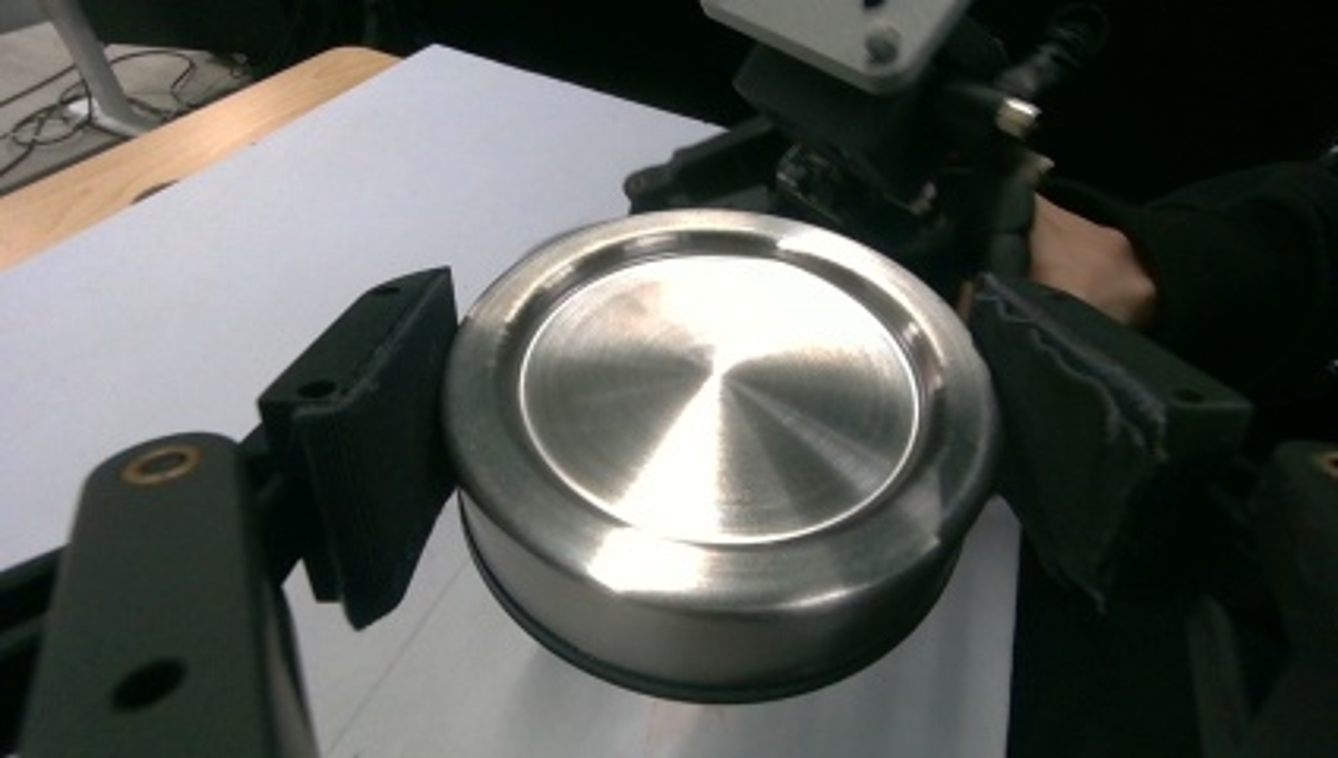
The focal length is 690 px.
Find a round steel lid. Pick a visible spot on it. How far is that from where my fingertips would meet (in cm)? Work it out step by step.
Where the fingertips would meet: pixel (699, 349), depth: about 10.8 cm
Round steel lid: pixel (721, 434), depth: about 9.1 cm
Forward = object depth - fingertip depth = 9.1 - 10.8 = -1.7 cm
Right of the fingertips: about 0.2 cm
Down from the fingertips: about 1.2 cm
Distance = sqrt(forward^2 + right^2 + down^2) = sqrt((-1.7)^2 + 0.2^2 + 1.2^2) = 2.1 cm
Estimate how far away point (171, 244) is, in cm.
37.0
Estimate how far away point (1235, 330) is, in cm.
21.5
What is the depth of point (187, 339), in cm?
32.5
